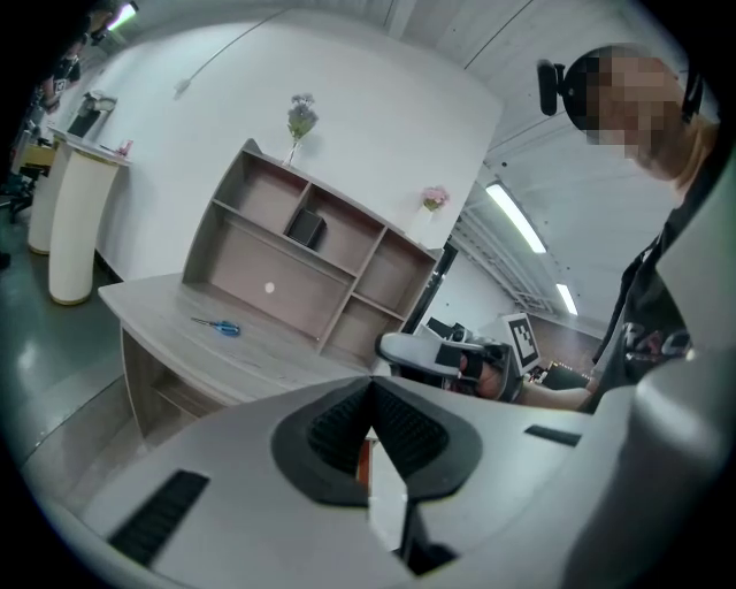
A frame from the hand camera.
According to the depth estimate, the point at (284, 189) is 55.8 cm from the camera.
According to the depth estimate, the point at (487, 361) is 14.0 cm from the camera.
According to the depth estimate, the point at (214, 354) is 30.9 cm from the camera.
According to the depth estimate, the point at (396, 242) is 64.2 cm from the camera.
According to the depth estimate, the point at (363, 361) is 70.9 cm from the camera.
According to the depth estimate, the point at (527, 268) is 267.1 cm from the camera.
